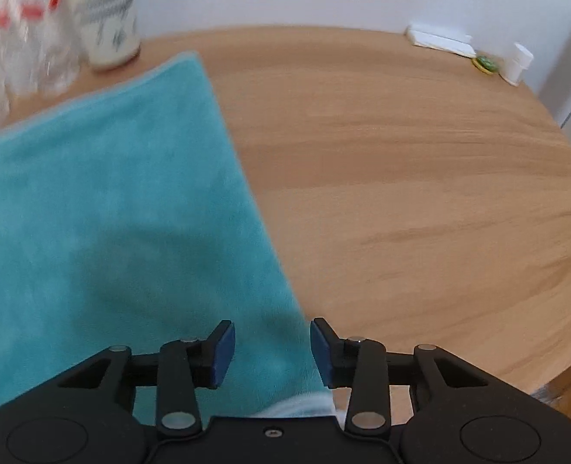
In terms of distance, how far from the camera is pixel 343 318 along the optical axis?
193 millimetres

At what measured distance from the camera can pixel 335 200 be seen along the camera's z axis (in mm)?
238

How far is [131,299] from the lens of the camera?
187 millimetres

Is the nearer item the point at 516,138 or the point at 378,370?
the point at 378,370

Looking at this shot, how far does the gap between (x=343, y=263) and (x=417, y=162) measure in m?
0.126

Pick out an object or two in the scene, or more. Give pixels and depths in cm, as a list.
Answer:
- towel (96,214): 21.7 cm

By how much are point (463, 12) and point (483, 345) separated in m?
0.500

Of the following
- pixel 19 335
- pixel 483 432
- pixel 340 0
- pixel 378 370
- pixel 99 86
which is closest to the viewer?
pixel 483 432

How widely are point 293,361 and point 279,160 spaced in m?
0.154

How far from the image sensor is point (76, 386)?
0.064m

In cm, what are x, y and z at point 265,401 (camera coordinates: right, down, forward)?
(-1.2, 9.5, 16.4)

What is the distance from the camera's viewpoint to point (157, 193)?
228 millimetres

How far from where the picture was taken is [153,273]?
19.8 cm

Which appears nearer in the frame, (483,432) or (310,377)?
(483,432)

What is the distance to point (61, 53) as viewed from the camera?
28.6cm

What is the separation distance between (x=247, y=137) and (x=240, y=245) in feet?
0.349

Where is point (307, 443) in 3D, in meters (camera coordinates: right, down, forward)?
(0.004, 0.038, 0.050)

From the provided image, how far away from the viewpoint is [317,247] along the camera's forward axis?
0.712 feet
